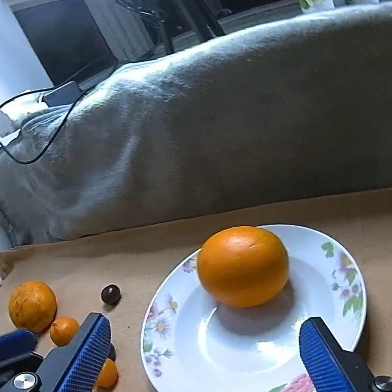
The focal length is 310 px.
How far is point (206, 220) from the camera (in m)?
0.351
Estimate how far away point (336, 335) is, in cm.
18.6
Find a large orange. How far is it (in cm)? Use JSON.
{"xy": [243, 266], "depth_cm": 22.2}
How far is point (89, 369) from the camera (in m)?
0.091
